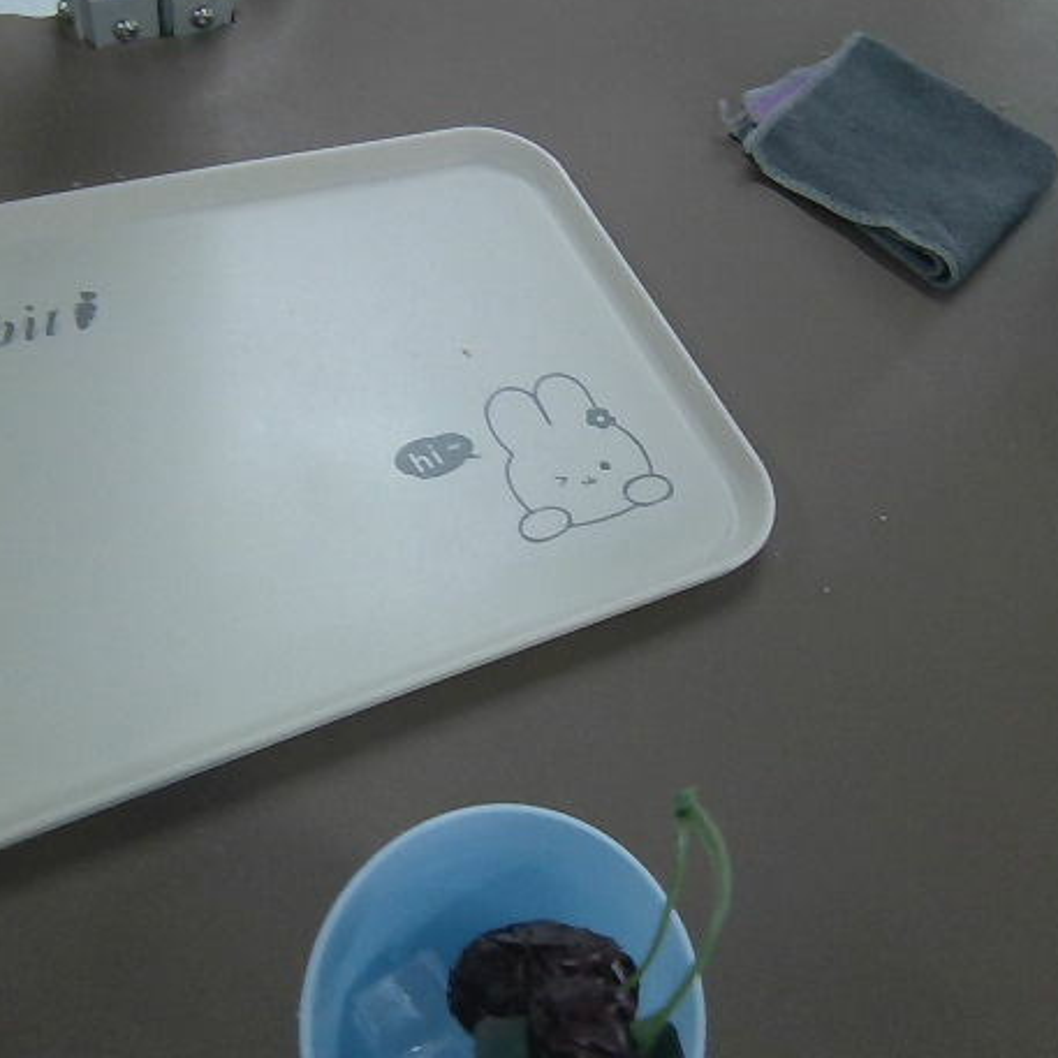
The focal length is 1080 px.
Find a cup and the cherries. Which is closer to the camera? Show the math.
Cup: at (380, 931), depth ≈ 23.2 cm
Cherries: at (547, 980), depth ≈ 20.3 cm
Comparison: 20.3 < 23.2
Closer to the camera: cherries
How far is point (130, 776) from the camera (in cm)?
29.2
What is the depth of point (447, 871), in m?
0.231
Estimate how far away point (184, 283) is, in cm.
38.8
